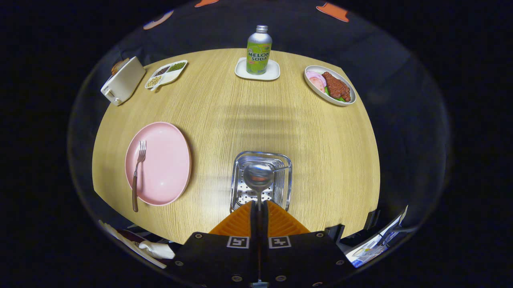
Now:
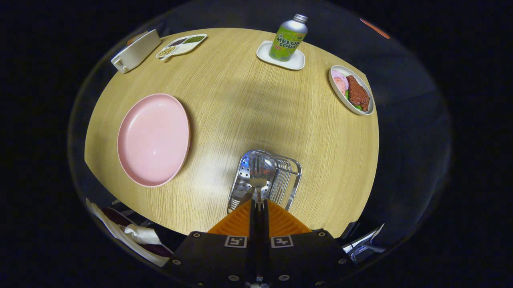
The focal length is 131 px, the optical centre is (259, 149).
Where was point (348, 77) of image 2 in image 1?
[323, 74]
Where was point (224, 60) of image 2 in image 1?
[207, 84]
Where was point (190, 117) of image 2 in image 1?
[188, 140]
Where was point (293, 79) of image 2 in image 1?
[272, 88]
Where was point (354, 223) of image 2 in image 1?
[374, 212]
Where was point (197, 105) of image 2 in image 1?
[192, 128]
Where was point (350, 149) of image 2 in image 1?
[344, 140]
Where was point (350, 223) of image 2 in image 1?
[369, 213]
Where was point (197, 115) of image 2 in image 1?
[194, 137]
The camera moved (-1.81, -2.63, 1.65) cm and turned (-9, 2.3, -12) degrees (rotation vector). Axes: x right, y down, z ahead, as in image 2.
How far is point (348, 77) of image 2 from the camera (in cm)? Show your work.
In image 1: (323, 74)
Lens distortion: too large to triangulate
Depth ~ 28.2 cm
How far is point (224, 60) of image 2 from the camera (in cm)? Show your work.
In image 1: (207, 84)
Lens distortion: too large to triangulate
Depth ~ 25.0 cm
